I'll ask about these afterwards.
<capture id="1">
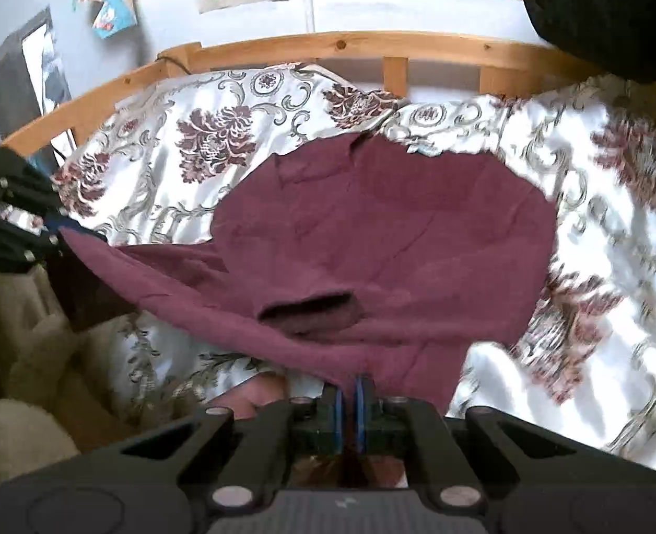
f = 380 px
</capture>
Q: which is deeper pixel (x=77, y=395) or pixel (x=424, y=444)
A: pixel (x=77, y=395)
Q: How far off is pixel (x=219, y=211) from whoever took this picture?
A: about 534 mm
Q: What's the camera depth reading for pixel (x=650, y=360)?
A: about 215 mm
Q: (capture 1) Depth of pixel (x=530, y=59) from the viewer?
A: about 565 mm
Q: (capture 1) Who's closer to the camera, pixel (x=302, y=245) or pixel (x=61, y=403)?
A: pixel (x=61, y=403)
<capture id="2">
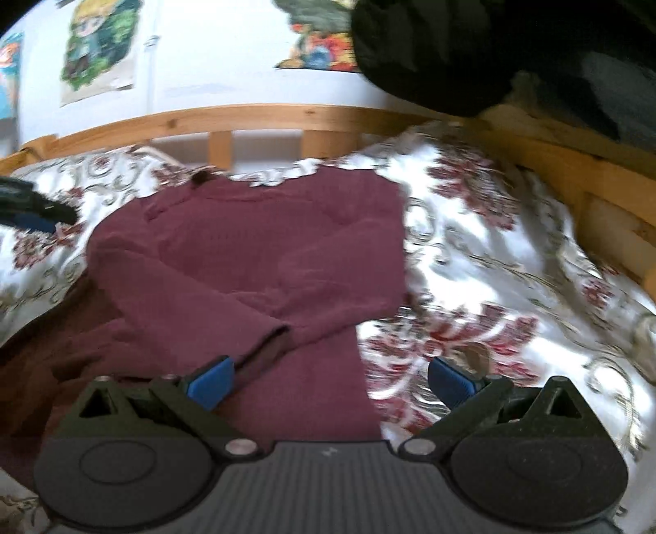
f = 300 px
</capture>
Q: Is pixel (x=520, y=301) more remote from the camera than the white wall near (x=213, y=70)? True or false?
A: false
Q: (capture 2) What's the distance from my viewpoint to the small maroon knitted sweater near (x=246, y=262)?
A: about 333 mm
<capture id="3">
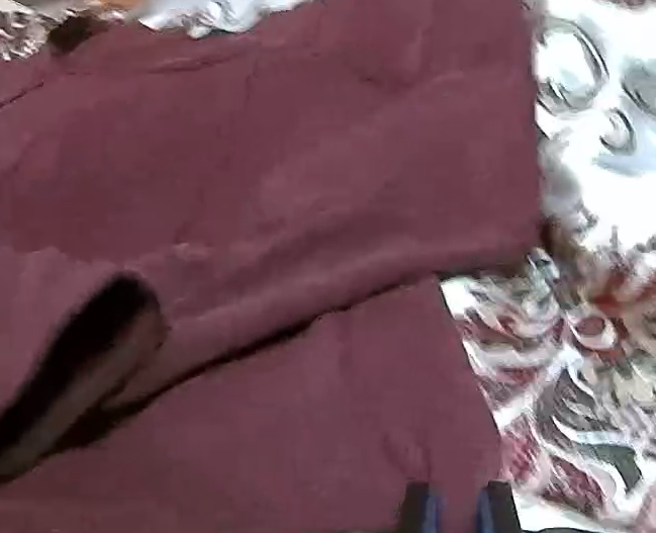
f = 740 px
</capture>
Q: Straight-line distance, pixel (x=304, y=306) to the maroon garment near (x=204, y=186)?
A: about 153 mm
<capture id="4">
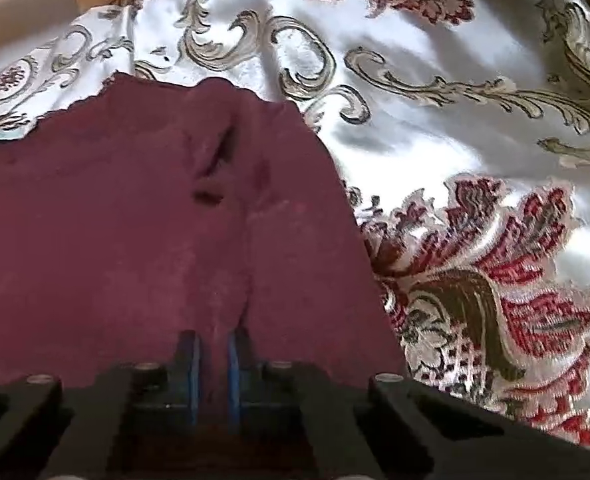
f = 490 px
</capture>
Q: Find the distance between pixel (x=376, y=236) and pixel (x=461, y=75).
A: about 139 mm
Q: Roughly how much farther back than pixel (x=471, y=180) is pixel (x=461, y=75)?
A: about 80 mm
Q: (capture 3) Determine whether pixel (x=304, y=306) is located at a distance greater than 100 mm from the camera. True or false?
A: true
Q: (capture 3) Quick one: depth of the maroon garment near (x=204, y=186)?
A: about 378 mm
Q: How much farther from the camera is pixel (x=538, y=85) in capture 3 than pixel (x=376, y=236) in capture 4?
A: 154 mm
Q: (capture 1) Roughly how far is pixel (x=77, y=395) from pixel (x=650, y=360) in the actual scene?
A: about 516 mm
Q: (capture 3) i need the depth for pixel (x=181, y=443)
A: about 207 mm
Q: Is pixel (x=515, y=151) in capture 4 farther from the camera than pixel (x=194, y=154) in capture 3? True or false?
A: false
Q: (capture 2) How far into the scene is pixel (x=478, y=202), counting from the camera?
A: about 360 mm
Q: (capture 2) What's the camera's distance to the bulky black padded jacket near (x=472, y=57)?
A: about 264 mm
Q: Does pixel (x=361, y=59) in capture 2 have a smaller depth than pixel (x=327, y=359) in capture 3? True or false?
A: false
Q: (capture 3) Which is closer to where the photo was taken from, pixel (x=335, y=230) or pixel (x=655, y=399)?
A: pixel (x=655, y=399)
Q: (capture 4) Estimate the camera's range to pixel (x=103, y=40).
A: about 421 mm
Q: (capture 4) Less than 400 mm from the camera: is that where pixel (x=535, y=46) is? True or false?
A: true
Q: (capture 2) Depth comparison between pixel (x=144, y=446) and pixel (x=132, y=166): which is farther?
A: pixel (x=132, y=166)
